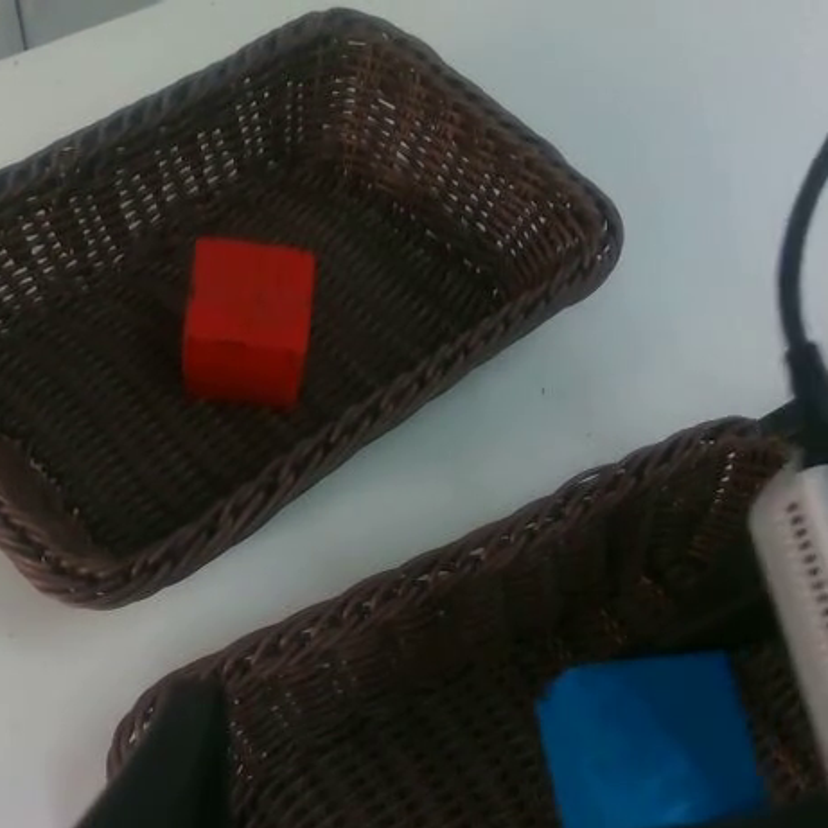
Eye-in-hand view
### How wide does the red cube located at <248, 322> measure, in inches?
roughly 2 in

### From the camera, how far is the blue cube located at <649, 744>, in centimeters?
Roughly 35 cm from the viewpoint.

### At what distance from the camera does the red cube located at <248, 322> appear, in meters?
Its depth is about 0.43 m.

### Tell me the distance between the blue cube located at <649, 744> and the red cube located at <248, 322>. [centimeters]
21 cm

